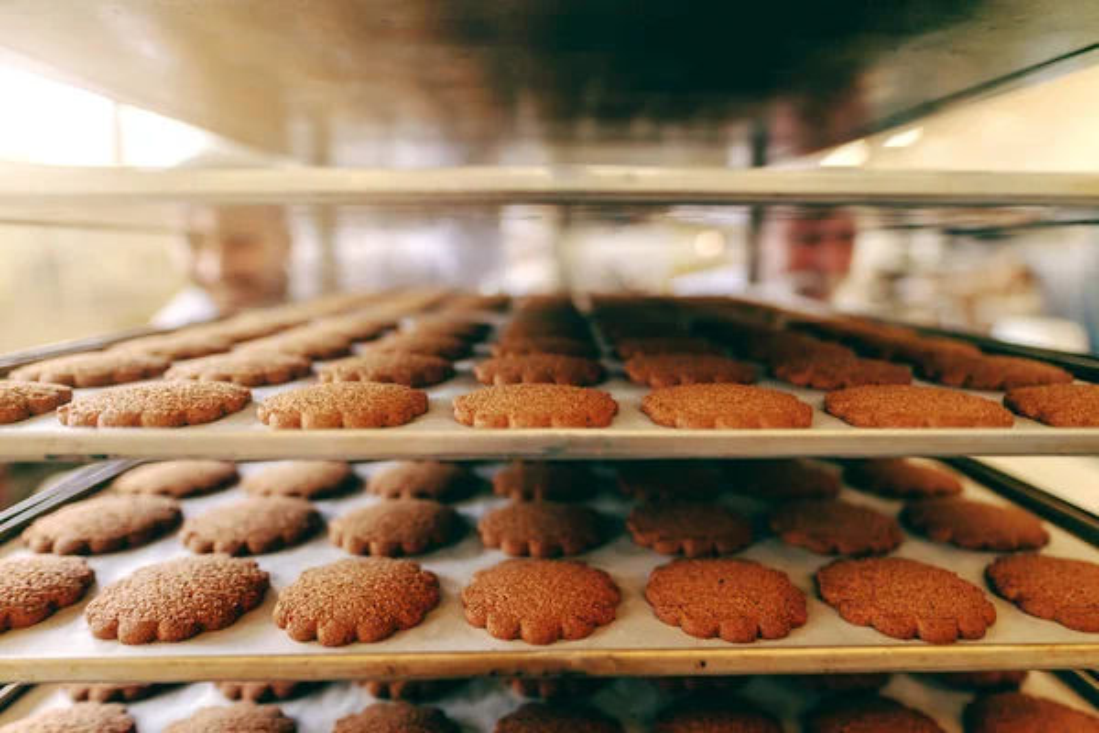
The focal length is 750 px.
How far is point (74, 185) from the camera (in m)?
0.258
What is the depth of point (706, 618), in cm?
29.5
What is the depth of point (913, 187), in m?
0.267
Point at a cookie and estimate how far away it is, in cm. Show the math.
Pixel: (156, 405)
Opposite edges: (57, 413), (250, 396)
Size in pixels = √((250 - 57)² + (413 - 396)²) = 194 px
Real size ≈ 7.4 cm
Distance = focal length · real size / size in pixels = 750 · 7.4 / 194 = 28.6 cm
